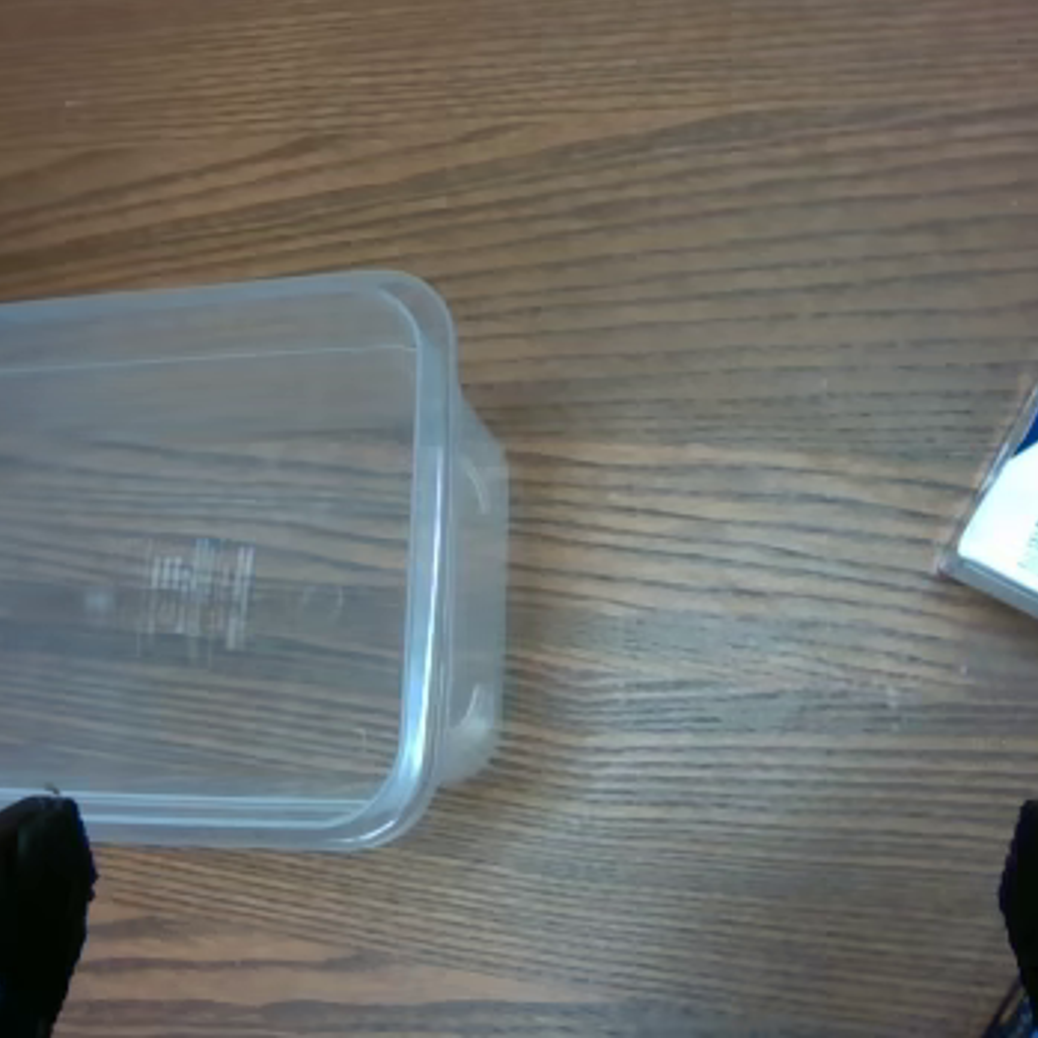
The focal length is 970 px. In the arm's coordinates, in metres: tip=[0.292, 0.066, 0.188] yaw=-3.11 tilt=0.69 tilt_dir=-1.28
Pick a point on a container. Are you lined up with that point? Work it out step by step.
Container: pixel (162, 623)
Spot straight below the gripper: (679, 773)
Gap right in the picture ≈ -0.178 m
Gap up in the picture ≈ 0.048 m
Picture right, in the arm's axes = (cos(yaw), sin(yaw)) = (cos(-3.11), sin(-3.11)) = (-1.000, -0.032)
Picture up, in the arm's axes = (-sin(yaw), cos(yaw)) = (0.032, -1.000)
Move = gap right · picture right + gap up · picture up = -0.178 · (-1.000, -0.032) + 0.048 · (0.032, -1.000) = (0.180, -0.042) m
Goal = tip + move = (0.292, 0.066) + (0.180, -0.042) = (0.472, 0.024) m
Distance to move = √(0.180² + (-0.042)²) = 0.185 m
Lined up (within 0.02 m)? 0.185 ≥ 0.02, so no
